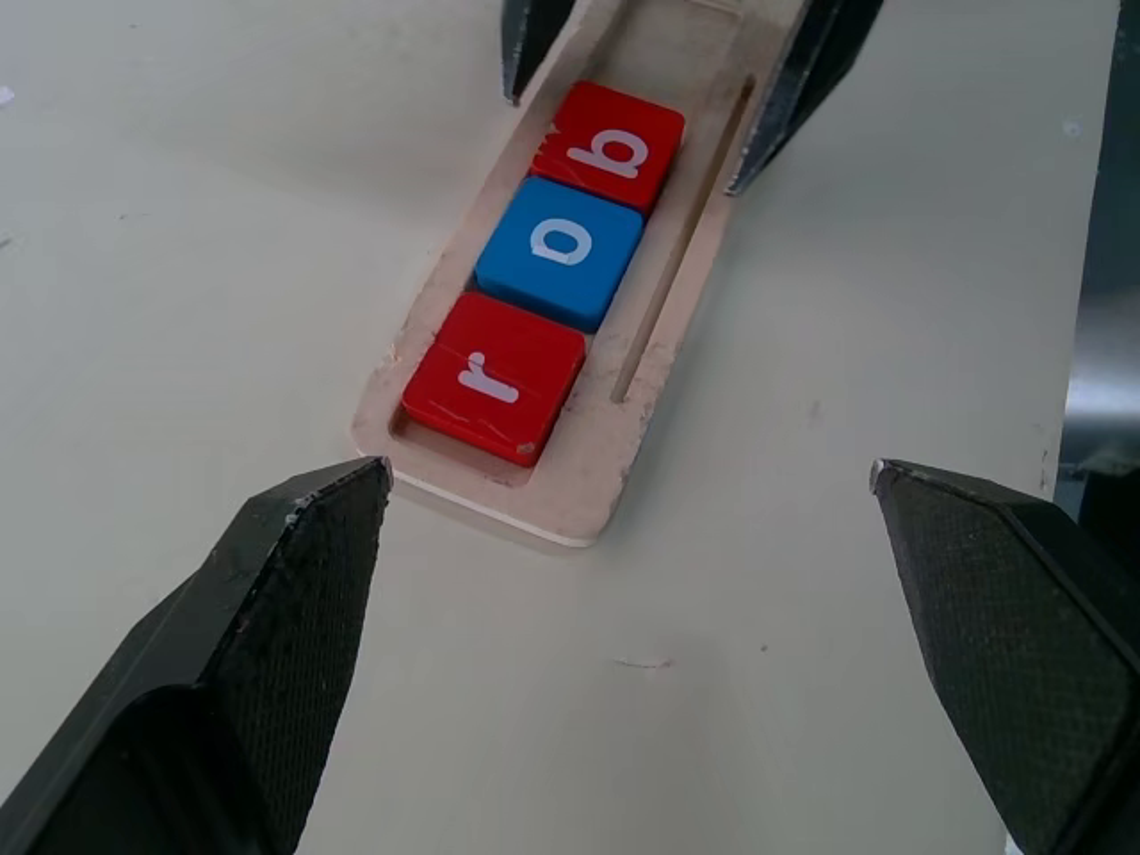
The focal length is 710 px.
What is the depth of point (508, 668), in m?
0.136
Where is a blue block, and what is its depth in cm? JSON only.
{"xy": [556, 257], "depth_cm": 16.0}
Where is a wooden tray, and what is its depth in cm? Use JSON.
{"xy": [699, 57], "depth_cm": 19.4}
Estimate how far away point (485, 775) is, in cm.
12.8
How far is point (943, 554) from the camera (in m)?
0.083
